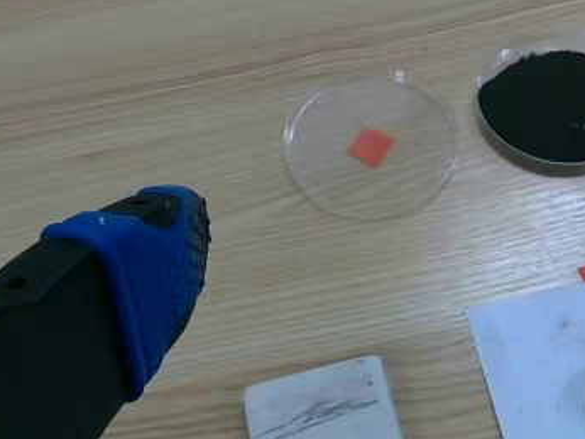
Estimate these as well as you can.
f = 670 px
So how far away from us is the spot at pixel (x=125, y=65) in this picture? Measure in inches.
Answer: 16.0 inches
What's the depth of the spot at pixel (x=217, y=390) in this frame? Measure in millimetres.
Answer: 302 millimetres
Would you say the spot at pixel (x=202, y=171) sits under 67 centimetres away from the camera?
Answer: Yes
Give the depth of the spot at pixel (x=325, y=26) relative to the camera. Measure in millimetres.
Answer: 398 millimetres
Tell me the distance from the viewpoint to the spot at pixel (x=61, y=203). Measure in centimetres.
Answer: 36.6 centimetres
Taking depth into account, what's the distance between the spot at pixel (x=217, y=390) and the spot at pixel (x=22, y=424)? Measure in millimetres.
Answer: 228 millimetres
